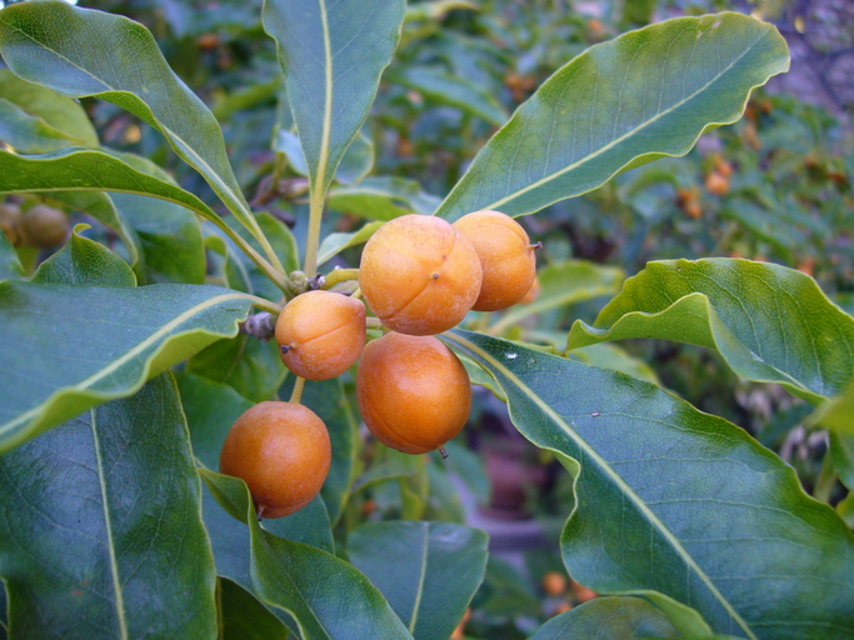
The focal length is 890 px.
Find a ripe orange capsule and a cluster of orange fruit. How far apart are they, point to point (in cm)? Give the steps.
Ripe orange capsule: at (419, 275), depth ≈ 9.0 cm
Cluster of orange fruit: at (390, 364), depth ≈ 9.8 cm
Difference across the image ≈ 1.0 cm
Depth difference = 9.8 - 9.0 = 0.8 cm
Total distance = sqrt(difference across the image^2 + depth difference^2) = sqrt(1.0^2 + 0.8^2) = 1.3 cm
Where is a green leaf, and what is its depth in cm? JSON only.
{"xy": [619, 111], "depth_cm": 11.8}
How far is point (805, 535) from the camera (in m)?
0.09
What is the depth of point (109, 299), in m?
0.09
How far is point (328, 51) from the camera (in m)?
0.12
